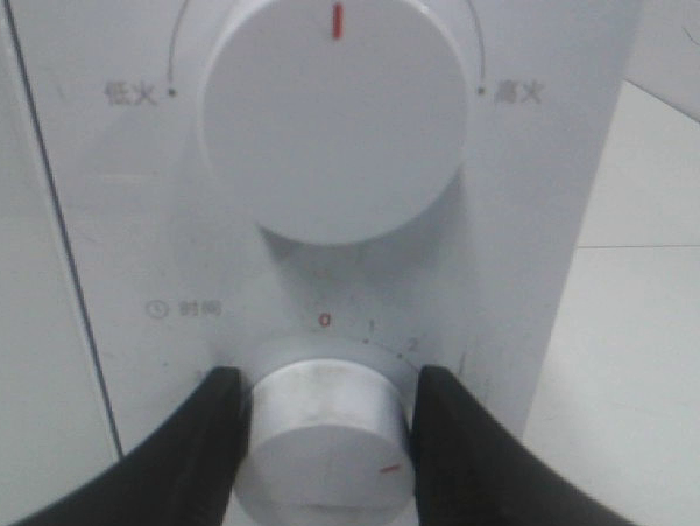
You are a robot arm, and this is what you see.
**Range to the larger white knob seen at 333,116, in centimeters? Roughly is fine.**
8 centimeters.

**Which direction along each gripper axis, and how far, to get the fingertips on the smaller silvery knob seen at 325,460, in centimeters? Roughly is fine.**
0 centimeters left, 0 centimeters down, 1 centimeter back.

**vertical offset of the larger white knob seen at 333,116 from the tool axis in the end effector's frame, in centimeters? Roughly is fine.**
6 centimeters up.

